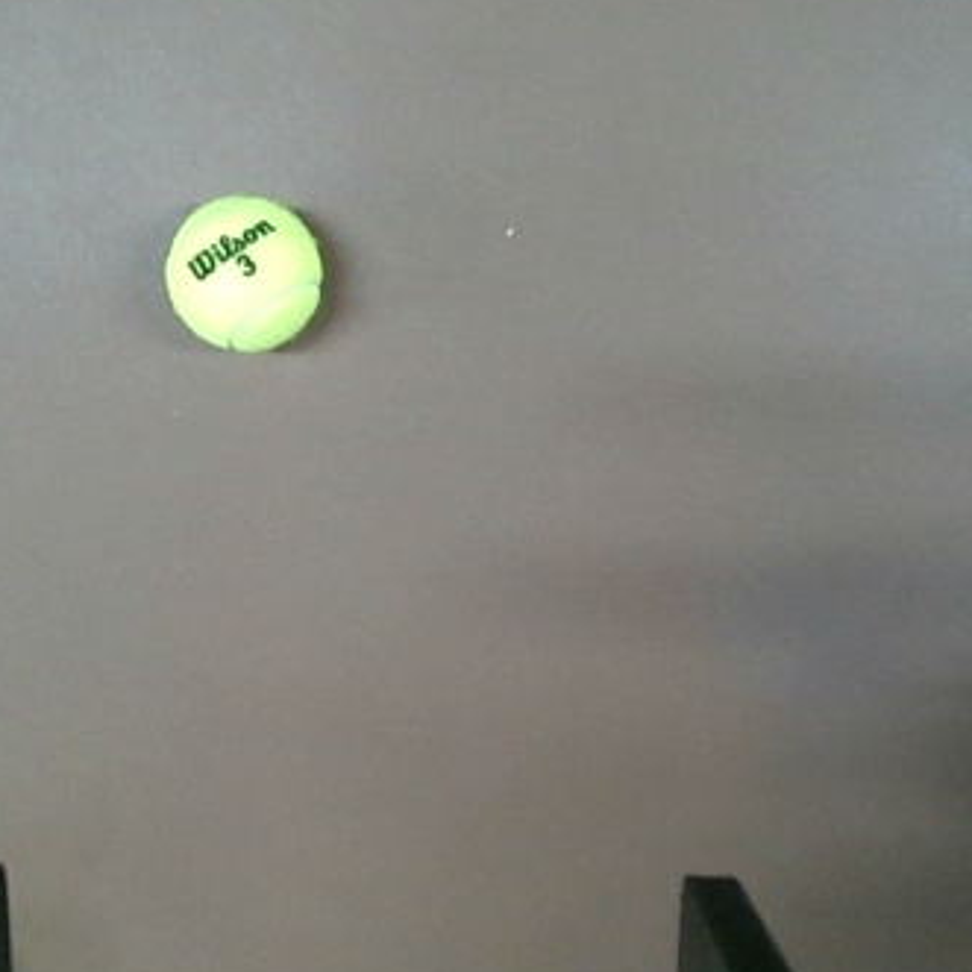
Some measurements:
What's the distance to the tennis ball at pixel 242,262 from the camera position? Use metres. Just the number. 0.484
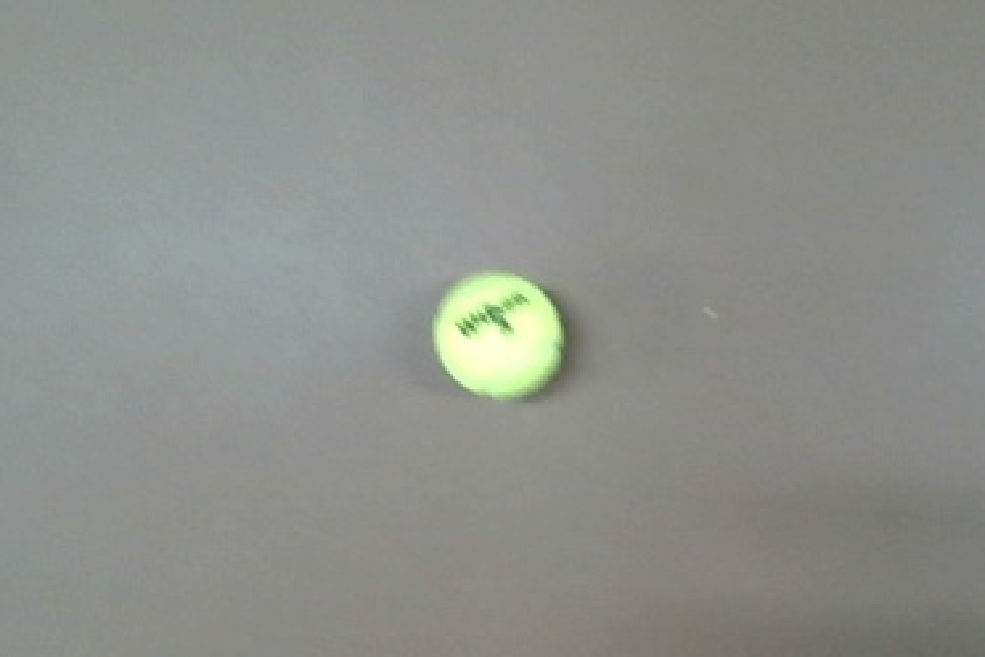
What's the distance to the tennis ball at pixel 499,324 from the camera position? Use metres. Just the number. 0.550
